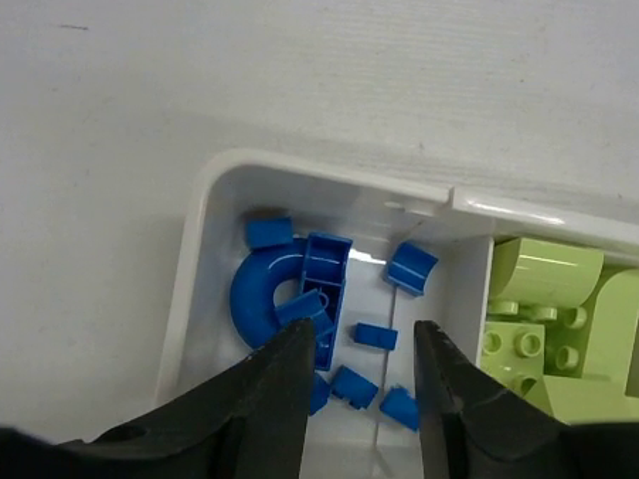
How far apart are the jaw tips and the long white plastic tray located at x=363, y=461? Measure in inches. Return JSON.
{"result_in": 3.1}

